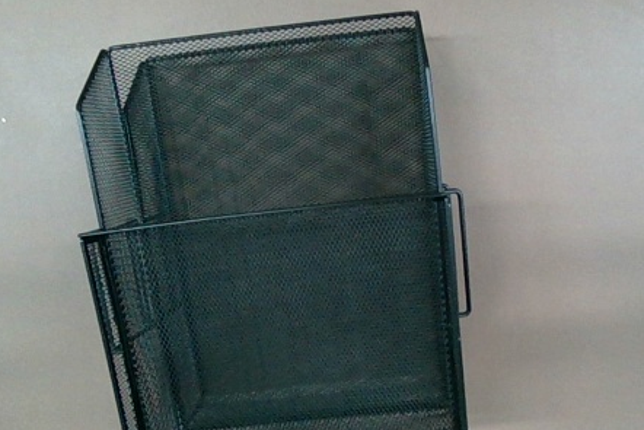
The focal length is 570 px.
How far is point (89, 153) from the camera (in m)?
0.390
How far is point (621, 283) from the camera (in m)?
0.524
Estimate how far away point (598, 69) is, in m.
0.492
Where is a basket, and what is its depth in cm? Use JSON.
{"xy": [271, 254], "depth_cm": 52.2}
